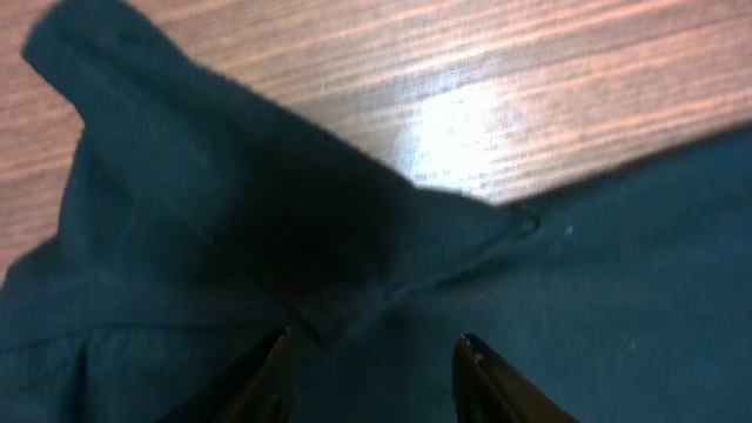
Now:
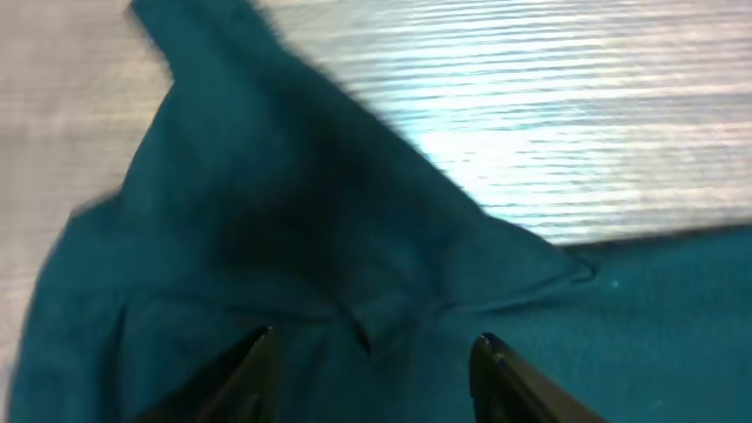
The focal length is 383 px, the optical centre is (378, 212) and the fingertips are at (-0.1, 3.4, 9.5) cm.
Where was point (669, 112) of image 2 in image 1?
[588, 44]
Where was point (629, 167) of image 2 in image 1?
[559, 108]
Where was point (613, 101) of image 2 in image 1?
[529, 44]
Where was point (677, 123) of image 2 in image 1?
[598, 54]
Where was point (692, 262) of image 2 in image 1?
[643, 192]
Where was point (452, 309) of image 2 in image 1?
[401, 288]
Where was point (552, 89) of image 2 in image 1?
[464, 46]
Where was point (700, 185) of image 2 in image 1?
[636, 110]
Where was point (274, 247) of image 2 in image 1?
[221, 262]
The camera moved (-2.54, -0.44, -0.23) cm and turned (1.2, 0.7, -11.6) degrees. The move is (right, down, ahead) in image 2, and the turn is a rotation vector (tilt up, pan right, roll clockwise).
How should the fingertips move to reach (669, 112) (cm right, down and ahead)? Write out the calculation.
In image 1: (588, 44)
Lens distortion: small
Corrected for the turn = (588, 44) rotated by (-1.2, -0.7, 11.6) degrees = (609, 99)
Parallax in x = 609 − 669 = -60 px
Pixels from centre = 609 − 378 = 231 px
Depth = (focal length × move right − pixels from centre × move ahead) / parallax = (383 × (-2.54) − 231 × (-0.23)) / (-60) = (-972.82 − (-53.13)) / (-60) = -919.69 / (-60) = 15.3 cm
Right of the camera ≈ 11.8 cm
Down from the camera ≈ -4.1 cm
From the fingertips = (right, down, depth) − fingertips = (11.8, -4.1, 15.3) − (-0.1, 3.4, 9.5) = (11.9, -7.5, 5.8) cm
If I closed now, would that point be between the fingertips? no
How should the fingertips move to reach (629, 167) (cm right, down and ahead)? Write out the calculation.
In image 1: (559, 108)
Lens distortion: small
Corrected for the turn = (559, 108) rotated by (-1.2, -0.7, 11.6) degrees = (569, 155)
Parallax in x = 569 − 629 = -60 px
Pixels from centre = 569 − 378 = 191 px
Depth = (focal length × move right − pixels from centre × move ahead) / parallax = (383 × (-2.54) − 191 × (-0.23)) / (-60) = (-972.82 − (-43.93)) / (-60) = -928.89 / (-60) = 15.5 cm
Right of the camera ≈ 10.3 cm
Down from the camera ≈ -1.9 cm
From the fingertips = (right, down, depth) − fingertips = (10.3, -1.9, 15.5) − (-0.1, 3.4, 9.5) = (10.4, -5.3, 6.0) cm
If I closed now, would that point be between the fingertips? no
